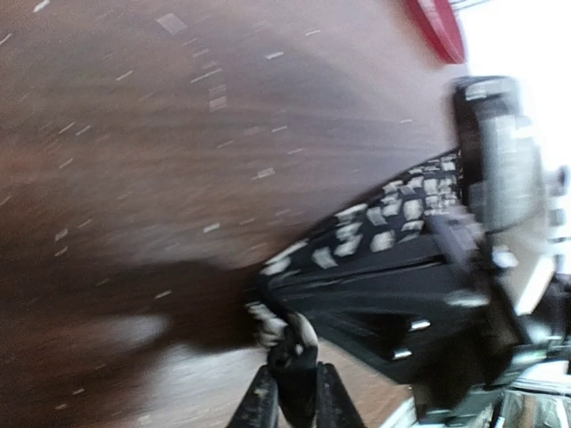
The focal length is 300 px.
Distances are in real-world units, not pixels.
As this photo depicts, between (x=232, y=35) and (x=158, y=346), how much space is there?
0.15m

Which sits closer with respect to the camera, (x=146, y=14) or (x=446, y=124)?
(x=146, y=14)

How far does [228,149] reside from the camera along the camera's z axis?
13.0 centimetres

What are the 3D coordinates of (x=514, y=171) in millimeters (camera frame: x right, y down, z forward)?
(71, -16, 78)

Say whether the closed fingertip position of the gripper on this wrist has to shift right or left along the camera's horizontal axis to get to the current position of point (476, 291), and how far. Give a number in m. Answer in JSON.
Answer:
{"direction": "right", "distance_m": 0.073}

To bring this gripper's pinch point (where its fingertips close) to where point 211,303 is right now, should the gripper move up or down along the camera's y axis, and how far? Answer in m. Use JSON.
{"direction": "up", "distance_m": 0.018}

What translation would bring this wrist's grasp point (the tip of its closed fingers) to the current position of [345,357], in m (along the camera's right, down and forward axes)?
(0.033, 0.036, 0.089)

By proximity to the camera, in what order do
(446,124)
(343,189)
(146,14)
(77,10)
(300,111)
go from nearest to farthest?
(77,10), (146,14), (300,111), (343,189), (446,124)

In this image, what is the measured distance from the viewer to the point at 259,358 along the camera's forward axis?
136 millimetres

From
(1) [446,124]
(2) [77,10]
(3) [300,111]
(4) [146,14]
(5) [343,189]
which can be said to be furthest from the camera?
(1) [446,124]

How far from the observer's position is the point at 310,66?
17.0cm

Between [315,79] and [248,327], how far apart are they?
148mm

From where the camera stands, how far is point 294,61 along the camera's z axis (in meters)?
0.16

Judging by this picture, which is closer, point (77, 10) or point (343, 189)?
point (77, 10)

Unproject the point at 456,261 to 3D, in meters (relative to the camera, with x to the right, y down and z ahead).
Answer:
(0.070, 0.017, 0.117)

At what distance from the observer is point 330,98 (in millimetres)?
181

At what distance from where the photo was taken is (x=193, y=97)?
11.8 centimetres

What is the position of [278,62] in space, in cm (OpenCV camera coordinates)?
(-0.9, -8.9, 15.2)

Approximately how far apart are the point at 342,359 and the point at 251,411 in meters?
0.13

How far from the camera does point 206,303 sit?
120mm

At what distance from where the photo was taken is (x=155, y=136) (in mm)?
107

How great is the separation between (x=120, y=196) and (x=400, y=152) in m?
0.22

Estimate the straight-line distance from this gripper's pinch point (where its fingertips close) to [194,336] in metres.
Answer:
0.05

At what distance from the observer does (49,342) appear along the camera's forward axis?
75mm

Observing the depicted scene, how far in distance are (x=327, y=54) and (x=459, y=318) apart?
178 millimetres

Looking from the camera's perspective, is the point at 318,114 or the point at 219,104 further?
the point at 318,114

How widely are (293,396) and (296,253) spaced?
77 millimetres
